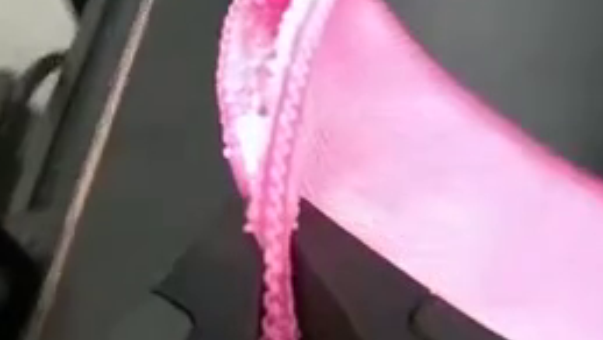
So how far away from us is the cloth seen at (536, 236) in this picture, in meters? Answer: Maybe 0.155 m.
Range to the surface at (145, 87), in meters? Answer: It's about 0.224 m away.
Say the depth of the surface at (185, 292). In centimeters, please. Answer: Approximately 7.5 cm.
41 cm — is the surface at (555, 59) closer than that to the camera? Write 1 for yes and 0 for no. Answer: 1
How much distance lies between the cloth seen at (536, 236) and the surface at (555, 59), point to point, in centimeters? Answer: My estimate is 9.3 cm.
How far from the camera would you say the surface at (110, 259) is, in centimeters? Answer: Maybe 19.9 cm.
